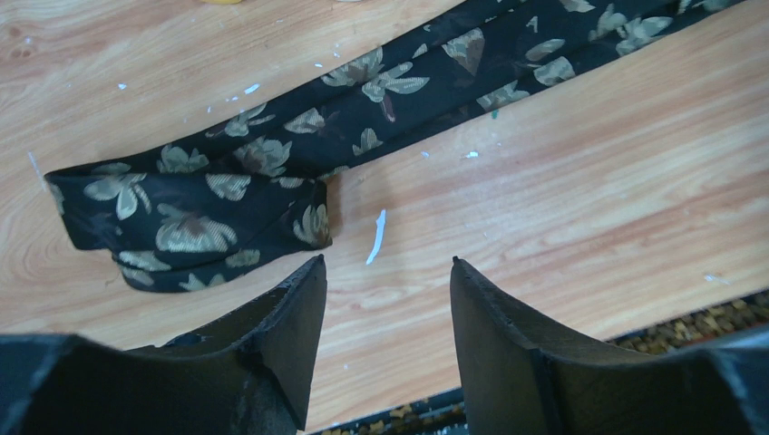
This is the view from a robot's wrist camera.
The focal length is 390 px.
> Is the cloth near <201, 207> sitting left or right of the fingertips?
Left
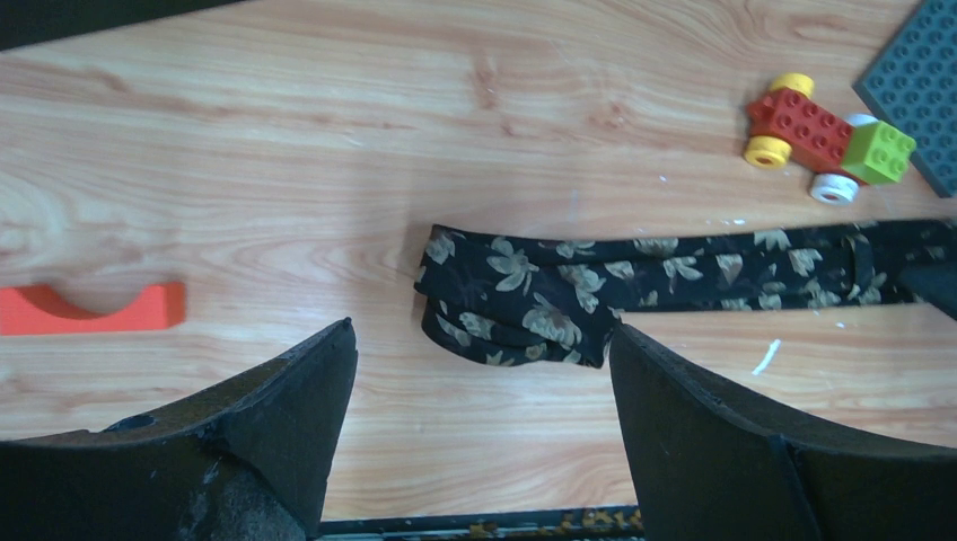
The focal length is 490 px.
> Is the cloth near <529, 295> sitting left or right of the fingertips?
Right
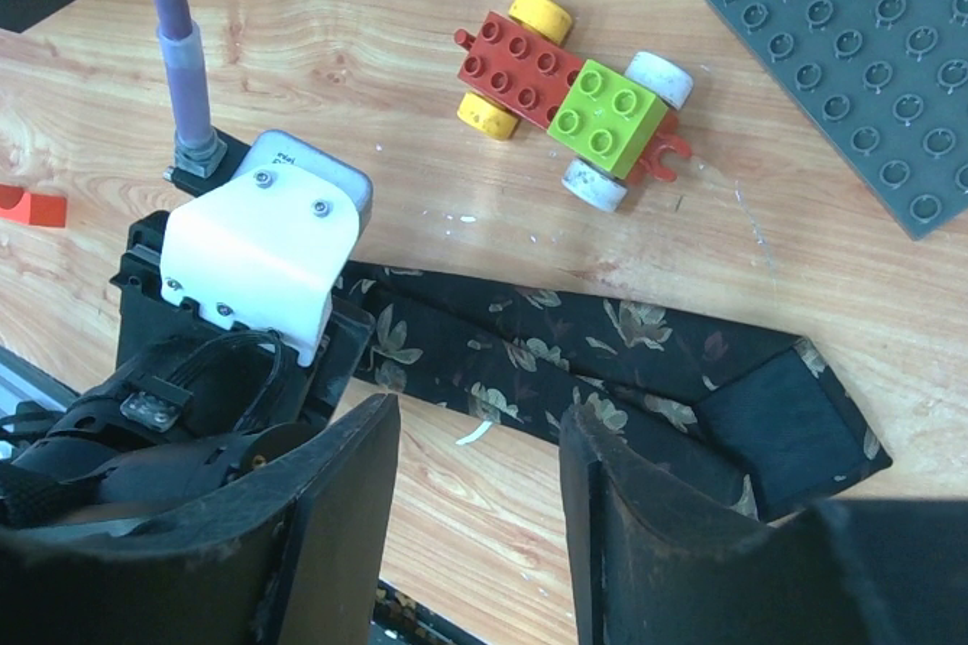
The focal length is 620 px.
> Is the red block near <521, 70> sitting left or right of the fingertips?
Right
